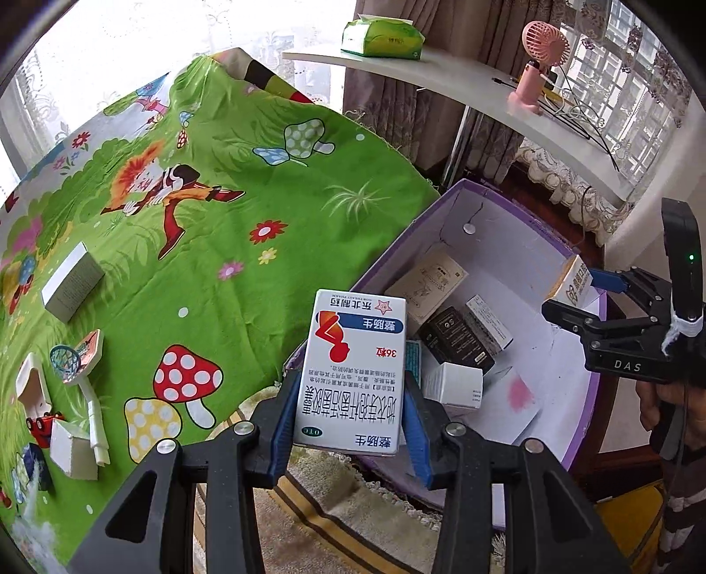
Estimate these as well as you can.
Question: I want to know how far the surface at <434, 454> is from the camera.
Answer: ~6.8 cm

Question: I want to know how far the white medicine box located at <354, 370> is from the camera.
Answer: ~10.3 cm

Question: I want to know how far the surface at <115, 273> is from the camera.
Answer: ~21.6 cm

